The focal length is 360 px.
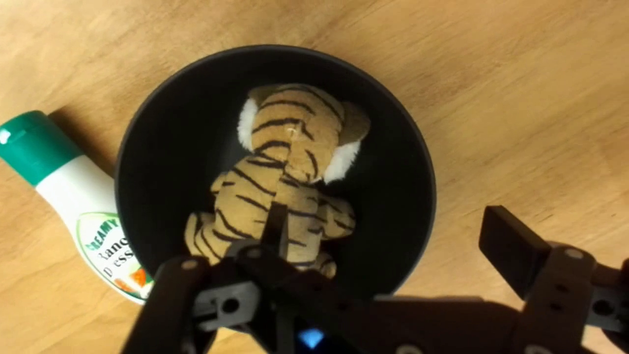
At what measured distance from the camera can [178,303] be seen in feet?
0.30

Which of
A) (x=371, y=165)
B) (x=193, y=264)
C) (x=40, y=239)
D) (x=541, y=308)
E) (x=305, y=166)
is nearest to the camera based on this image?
(x=541, y=308)

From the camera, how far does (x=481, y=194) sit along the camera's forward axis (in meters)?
0.26

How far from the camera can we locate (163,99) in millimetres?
181

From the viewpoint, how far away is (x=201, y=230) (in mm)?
206

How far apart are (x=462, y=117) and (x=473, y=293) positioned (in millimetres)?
146

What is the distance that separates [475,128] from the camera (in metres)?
0.24

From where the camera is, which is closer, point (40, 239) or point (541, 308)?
point (541, 308)

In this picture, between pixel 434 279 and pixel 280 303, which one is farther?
pixel 434 279

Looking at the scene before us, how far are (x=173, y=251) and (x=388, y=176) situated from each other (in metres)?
0.14

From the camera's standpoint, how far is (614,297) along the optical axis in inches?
4.35

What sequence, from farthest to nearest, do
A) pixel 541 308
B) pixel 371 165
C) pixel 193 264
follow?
1. pixel 371 165
2. pixel 193 264
3. pixel 541 308

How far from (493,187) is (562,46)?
9.8 centimetres

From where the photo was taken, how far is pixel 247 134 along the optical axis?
23.0cm

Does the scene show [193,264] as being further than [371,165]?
No

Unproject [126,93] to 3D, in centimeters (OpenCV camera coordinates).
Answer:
(-12.6, -5.7, 24.0)

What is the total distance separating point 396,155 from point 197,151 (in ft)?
0.41

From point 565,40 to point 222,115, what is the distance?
218mm

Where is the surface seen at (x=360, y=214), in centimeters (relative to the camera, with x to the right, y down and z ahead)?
(2.8, 2.3, 22.8)

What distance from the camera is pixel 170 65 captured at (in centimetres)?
23.3

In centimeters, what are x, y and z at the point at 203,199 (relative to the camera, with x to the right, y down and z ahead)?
(-7.6, 1.4, 24.4)

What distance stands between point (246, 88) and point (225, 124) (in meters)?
0.03

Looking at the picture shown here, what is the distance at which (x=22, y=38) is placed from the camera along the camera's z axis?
229 mm
